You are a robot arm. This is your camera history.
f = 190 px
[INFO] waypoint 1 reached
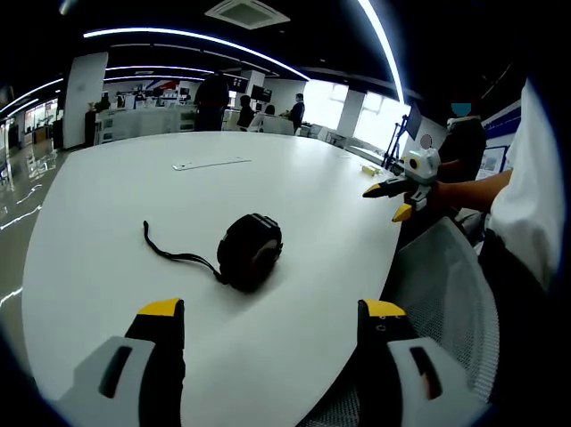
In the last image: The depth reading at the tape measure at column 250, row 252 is 20.2cm.
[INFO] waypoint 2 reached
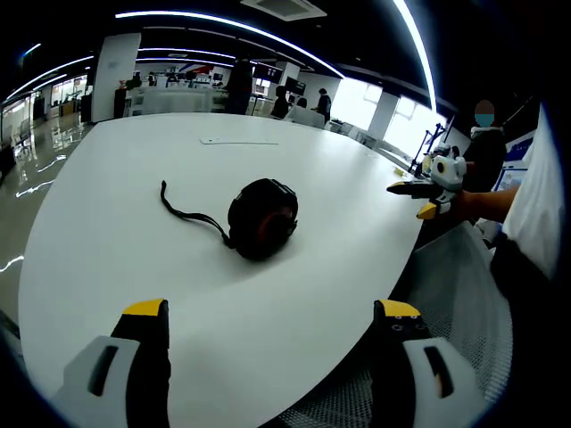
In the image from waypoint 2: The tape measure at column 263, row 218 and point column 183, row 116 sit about 91.5cm from each other.
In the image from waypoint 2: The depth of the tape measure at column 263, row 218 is 19.9cm.
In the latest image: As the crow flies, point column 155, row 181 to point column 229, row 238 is 20.0cm.
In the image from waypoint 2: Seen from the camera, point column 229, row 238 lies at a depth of 23.6cm.
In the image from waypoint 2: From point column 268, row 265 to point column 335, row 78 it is 727.3cm.
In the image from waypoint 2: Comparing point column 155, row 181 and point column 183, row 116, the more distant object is point column 183, row 116.
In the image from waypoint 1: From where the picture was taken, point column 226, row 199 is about 41.1cm away.
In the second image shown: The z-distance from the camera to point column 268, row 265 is 22.6cm.
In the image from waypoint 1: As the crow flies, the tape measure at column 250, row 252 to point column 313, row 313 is 11.8cm.
